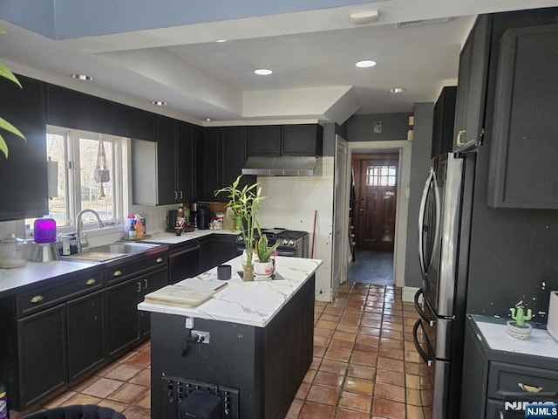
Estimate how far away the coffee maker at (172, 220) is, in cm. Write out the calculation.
Endpoints: (172, 209), (170, 232)
Physical size ~ 29.5 cm
Size in the image = sqrt((172 - 170)**2 + (232 - 209)**2) = 23 px
Focal length ~ 360 px
Distance from the camera = focal length * physical size / size in the image = 360 * 29.5 / 23 = 461.7 cm
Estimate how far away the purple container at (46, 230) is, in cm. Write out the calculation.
Endpoints: (45, 217), (45, 243)
Physical size ~ 20.2 cm
Size in the image = 243 - 217 = 26 px
Distance from the camera = focal length * physical size / size in the image = 360 * 20.2 / 26 = 279.7 cm
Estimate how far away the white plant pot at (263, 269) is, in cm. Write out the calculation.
Endpoints: (253, 268), (273, 268)
Physical size ~ 13.8 cm
Size in the image = 273 - 253 = 20 px
Distance from the camera = focal length * physical size / size in the image = 360 * 13.8 / 20 = 248.4 cm
